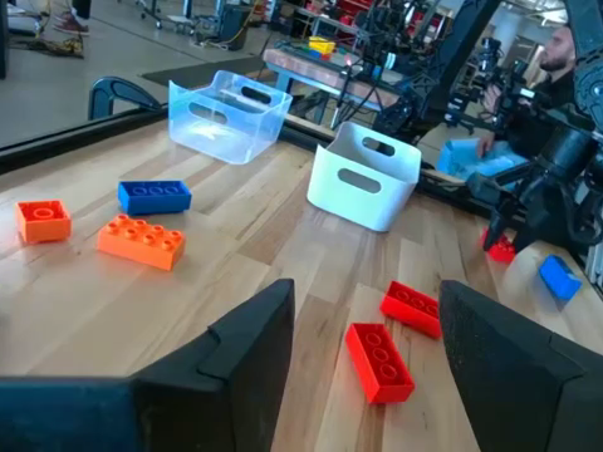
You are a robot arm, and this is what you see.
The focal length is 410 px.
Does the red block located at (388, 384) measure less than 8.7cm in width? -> yes
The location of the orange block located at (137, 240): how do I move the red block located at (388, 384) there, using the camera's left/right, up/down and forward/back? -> left 20.7cm, then up 10.5cm, then forward 4.6cm
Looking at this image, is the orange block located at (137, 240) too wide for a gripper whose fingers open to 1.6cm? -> yes
